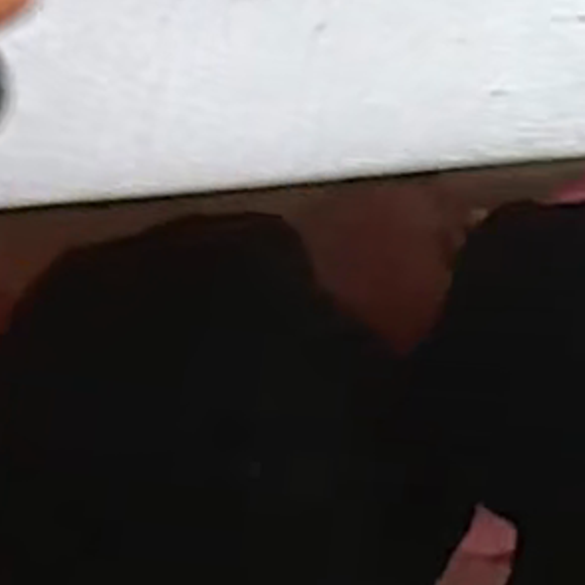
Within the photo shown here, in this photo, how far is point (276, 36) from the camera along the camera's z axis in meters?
0.275

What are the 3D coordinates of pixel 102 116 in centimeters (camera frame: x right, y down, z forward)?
(-3.4, -3.2, 27.8)

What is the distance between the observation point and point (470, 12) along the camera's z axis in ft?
0.883

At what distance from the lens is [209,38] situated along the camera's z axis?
0.277 meters

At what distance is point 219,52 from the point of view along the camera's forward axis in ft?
0.905

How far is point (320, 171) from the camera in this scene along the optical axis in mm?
272

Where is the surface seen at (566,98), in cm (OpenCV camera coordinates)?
(4.9, -3.5, 26.4)

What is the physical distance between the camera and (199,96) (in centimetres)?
27.5

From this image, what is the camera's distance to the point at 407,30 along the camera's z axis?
0.270m

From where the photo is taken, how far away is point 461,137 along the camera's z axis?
26.6 centimetres

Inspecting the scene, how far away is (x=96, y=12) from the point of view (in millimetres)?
280

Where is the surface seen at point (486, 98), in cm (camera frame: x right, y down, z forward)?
(3.5, -3.5, 26.5)
